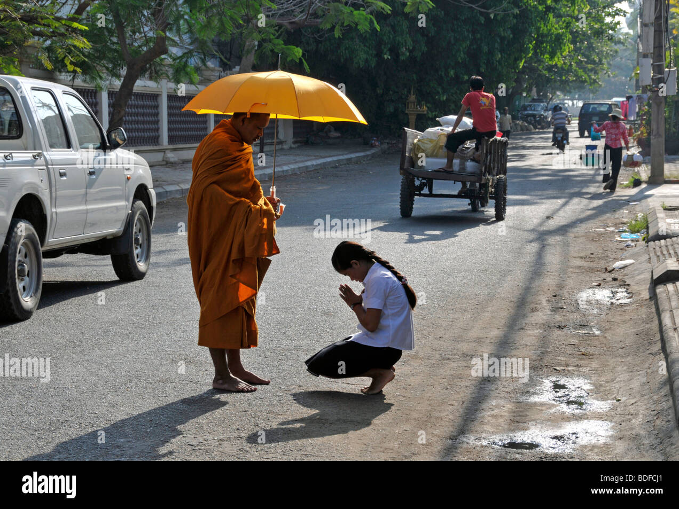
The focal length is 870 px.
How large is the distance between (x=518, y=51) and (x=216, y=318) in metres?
31.4

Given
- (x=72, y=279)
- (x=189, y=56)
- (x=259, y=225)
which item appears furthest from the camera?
(x=189, y=56)

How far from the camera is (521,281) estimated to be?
904cm

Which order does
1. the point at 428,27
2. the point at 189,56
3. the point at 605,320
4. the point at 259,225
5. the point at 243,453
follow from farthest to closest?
the point at 428,27 > the point at 189,56 > the point at 605,320 > the point at 259,225 > the point at 243,453

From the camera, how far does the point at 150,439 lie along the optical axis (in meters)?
4.46

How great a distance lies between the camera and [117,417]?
4805mm

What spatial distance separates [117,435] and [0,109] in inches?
161

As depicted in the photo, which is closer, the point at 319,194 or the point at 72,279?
the point at 72,279

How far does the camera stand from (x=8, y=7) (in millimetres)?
10764

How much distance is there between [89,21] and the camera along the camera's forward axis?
16.0m

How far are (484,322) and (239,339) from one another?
2819mm

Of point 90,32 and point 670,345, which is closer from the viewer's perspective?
point 670,345

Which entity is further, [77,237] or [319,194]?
[319,194]

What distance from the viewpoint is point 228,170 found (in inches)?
204

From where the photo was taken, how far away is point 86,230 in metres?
8.24

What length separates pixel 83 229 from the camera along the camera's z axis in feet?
26.8

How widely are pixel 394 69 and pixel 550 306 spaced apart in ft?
86.5

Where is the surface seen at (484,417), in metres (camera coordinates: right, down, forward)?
(0.82, 0.93, 4.95)

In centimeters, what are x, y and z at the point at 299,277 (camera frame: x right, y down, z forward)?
(-42, 24, 910)

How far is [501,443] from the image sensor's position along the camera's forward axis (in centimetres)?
450

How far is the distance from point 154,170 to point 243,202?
55.3 feet

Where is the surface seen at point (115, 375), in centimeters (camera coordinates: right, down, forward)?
(-145, 78, 565)
